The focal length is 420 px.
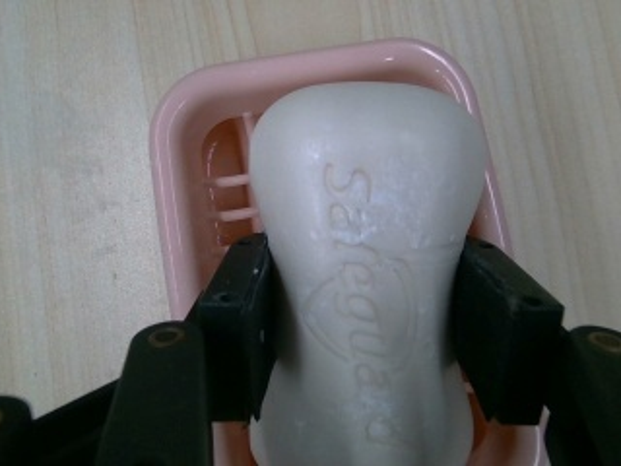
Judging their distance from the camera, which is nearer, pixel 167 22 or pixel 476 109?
pixel 476 109

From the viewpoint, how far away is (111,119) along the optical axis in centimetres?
13.7

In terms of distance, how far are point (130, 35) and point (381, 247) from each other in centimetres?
11.8

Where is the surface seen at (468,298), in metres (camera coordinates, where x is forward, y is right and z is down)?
(0.080, 0.030, 0.013)

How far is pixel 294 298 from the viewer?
3.06 inches

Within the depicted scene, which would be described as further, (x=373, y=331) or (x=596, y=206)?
(x=596, y=206)

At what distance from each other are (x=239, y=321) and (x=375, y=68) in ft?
0.233

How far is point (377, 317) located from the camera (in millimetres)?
73

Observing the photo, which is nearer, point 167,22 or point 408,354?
point 408,354

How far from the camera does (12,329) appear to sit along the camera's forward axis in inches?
5.15

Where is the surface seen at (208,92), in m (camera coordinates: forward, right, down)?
(0.101, -0.024, -0.034)

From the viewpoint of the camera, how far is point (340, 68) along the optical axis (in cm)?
10.3

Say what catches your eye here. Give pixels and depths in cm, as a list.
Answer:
- white soap bar [371, 241]: 7.4 cm

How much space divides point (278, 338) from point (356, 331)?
0.017m

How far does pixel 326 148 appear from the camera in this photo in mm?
74

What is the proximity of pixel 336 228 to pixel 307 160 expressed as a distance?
0.043ft

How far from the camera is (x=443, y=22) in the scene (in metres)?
0.140

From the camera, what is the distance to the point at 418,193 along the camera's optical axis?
0.074 m
